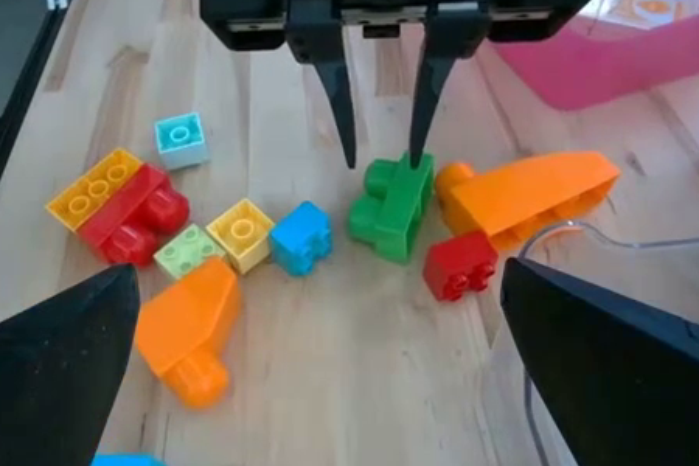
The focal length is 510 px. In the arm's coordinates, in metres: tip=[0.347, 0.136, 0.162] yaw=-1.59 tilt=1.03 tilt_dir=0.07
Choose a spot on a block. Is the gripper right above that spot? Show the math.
Block: pixel (389, 207)
Spot straight below the gripper: (360, 461)
Offset right in the image: about 0.029 m
Offset up in the image: about 0.128 m
Image right, in the arm's axes = (cos(yaw), sin(yaw)) = (cos(-1.59), sin(-1.59)) = (-0.019, -1.000)
Image up, in the arm's axes = (-sin(yaw), cos(yaw)) = (1.000, -0.019)
Move = offset right * image right + offset up * image up = 0.029 * (-0.019, -1.000) + 0.128 * (1.000, -0.019) = (0.127, -0.031) m
New position = tip + move = (0.347, 0.136) + (0.127, -0.031) = (0.474, 0.105) m
Distance to move = sqrt(0.127^2 + (-0.031)^2) = 0.131 m
Lined up (within 0.02 m)? 0.131 >= 0.02, so no
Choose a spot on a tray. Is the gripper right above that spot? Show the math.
Tray: pixel (660, 42)
Spot straight below the gripper: (360, 461)
Offset right in the image: about 0.221 m
Offset up in the image: about 0.237 m
Image right, in the arm's axes = (cos(yaw), sin(yaw)) = (cos(-1.59), sin(-1.59)) = (-0.019, -1.000)
Image up, in the arm's axes = (-sin(yaw), cos(yaw)) = (1.000, -0.019)
Move = offset right * image right + offset up * image up = 0.221 * (-0.019, -1.000) + 0.237 * (1.000, -0.019) = (0.233, -0.226) m
New position = tip + move = (0.347, 0.136) + (0.233, -0.226) = (0.580, -0.090) m
Distance to move = sqrt(0.233^2 + (-0.226)^2) = 0.325 m
Lined up (within 0.02 m)? 0.325 >= 0.02, so no
